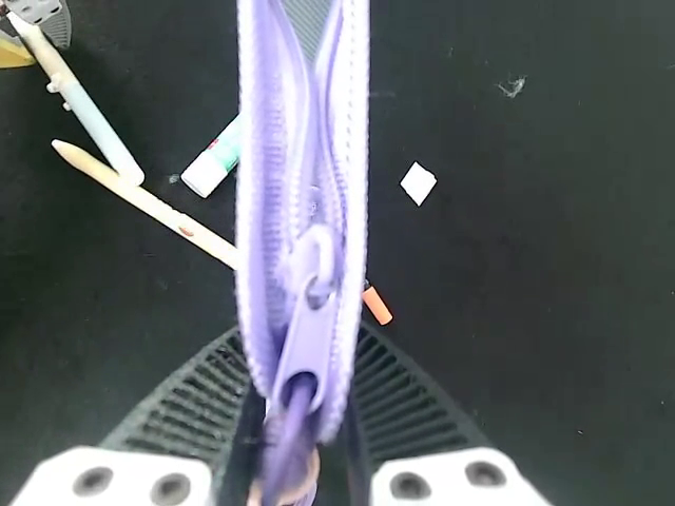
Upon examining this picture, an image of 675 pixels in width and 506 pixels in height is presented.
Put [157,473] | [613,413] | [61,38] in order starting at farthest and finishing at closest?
[613,413], [61,38], [157,473]

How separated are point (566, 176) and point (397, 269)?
6.03 inches

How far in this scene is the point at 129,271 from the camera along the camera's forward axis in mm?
287

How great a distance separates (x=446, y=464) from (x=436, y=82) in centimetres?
31.7

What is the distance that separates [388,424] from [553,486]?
302mm

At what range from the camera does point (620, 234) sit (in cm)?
36.3

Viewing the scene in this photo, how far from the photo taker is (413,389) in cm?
9.8

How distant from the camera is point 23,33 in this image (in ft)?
0.85

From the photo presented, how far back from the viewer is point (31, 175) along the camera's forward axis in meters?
0.28

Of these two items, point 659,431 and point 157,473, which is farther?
point 659,431

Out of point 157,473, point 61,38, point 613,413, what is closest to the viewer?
point 157,473

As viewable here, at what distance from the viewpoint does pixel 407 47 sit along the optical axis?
1.142 feet

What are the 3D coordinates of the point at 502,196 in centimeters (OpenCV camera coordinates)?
(12.4, -3.7, 34.7)

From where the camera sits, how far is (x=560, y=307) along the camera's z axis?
34.4 cm

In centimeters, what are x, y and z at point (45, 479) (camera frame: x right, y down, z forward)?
(-4.4, 3.6, 7.3)

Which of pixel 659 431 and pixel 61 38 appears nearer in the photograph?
pixel 61 38

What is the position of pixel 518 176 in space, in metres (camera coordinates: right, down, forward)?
(0.137, -0.052, 0.352)

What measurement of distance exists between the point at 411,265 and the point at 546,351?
11.5 cm

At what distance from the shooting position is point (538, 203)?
1.156ft

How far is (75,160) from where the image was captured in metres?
0.29

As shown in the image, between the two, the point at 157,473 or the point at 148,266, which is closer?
the point at 157,473

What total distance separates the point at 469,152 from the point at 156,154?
0.21 metres

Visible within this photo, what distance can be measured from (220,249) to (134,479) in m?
0.23
